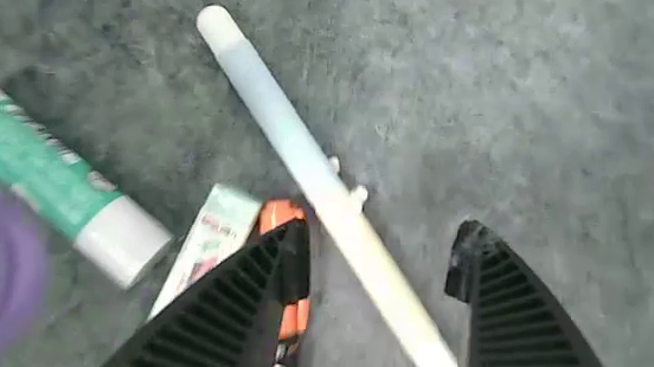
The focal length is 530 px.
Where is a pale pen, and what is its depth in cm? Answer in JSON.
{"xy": [314, 179], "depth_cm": 17.5}
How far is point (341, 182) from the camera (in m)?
0.179
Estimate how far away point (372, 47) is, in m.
0.185
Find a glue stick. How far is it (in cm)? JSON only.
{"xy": [47, 185], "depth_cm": 16.3}
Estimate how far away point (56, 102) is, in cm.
18.4
